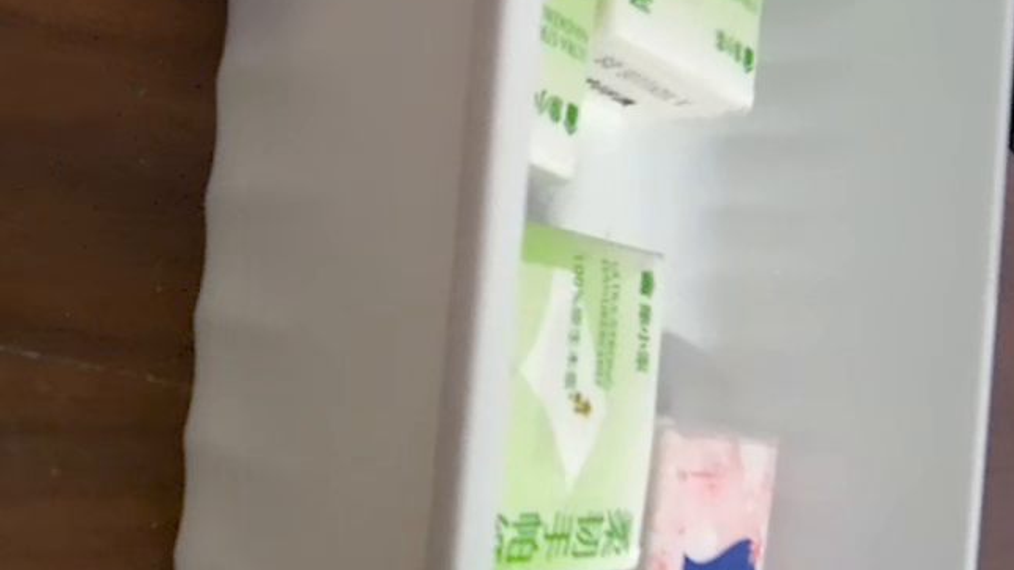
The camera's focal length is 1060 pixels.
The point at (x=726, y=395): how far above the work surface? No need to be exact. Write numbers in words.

Two centimetres

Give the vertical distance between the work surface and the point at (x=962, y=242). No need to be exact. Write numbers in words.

Six centimetres

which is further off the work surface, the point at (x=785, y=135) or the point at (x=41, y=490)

The point at (x=785, y=135)

